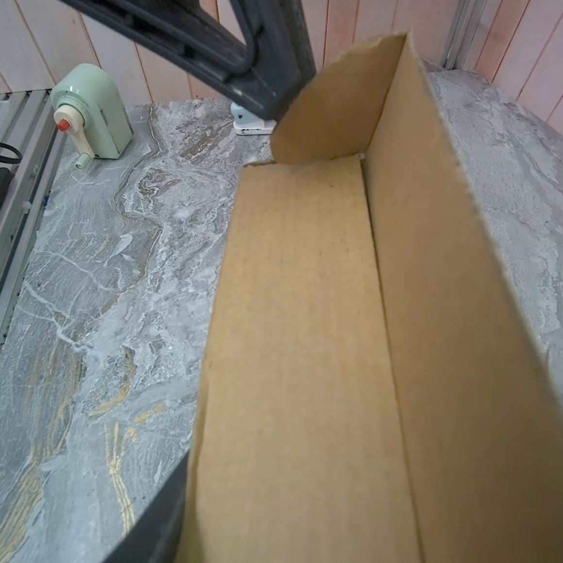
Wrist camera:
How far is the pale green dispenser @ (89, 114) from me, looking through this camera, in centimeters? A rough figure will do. about 38 cm
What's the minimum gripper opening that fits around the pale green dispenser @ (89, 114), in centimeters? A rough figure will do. about 8 cm
